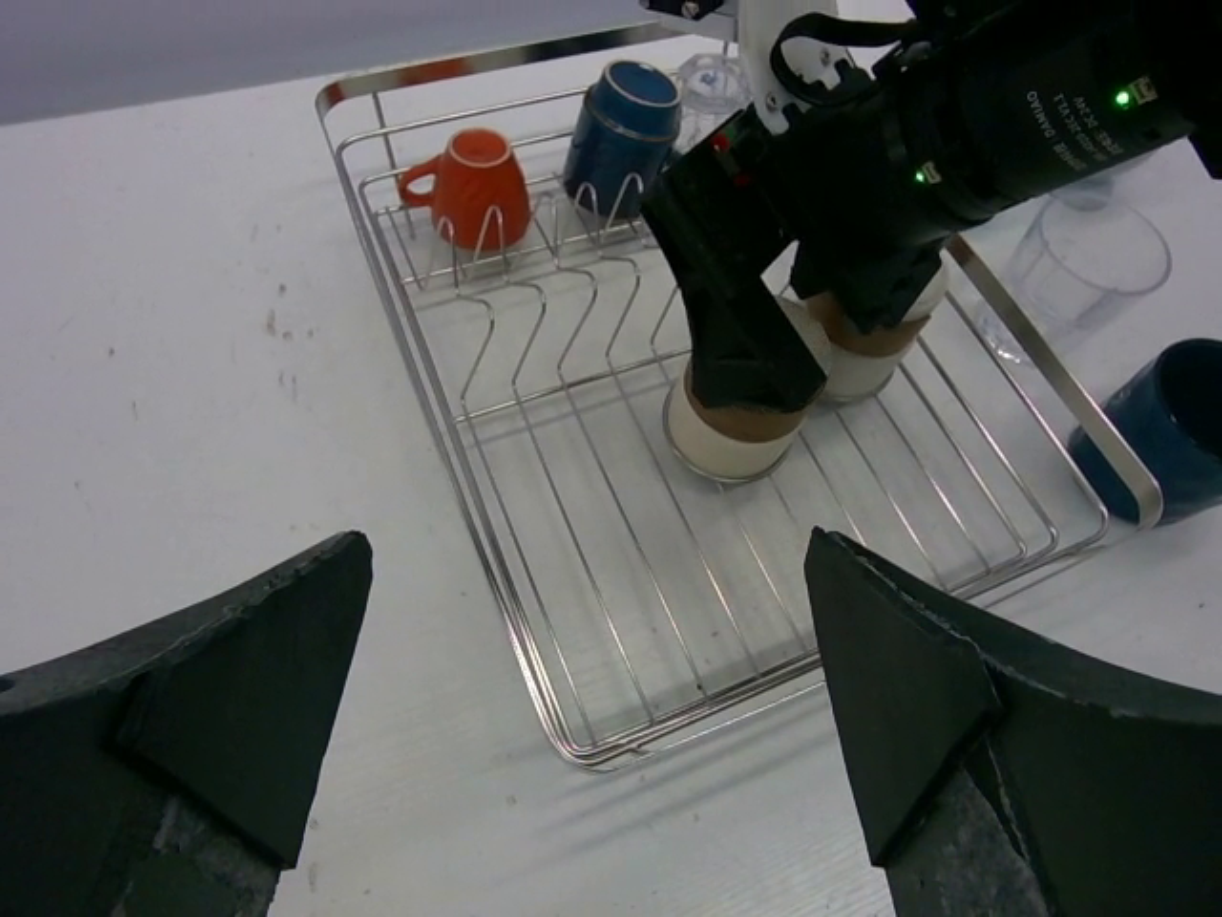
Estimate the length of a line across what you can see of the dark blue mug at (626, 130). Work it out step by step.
Physical size ≈ 9.9 cm
Edges: (597, 219), (648, 65)
Size in the image = √((648 - 597)² + (219 - 65)²) = 162 px
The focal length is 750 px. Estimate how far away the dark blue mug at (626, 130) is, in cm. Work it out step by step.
Depth = focal length · physical size / size in the image = 750 · 9.9 / 162 = 45.8 cm
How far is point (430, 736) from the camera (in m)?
0.371
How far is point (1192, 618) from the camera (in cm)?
44.2
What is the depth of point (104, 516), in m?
0.404
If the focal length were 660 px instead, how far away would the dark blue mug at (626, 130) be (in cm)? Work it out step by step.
Depth = focal length · physical size / size in the image = 660 · 9.9 / 162 = 40.3 cm
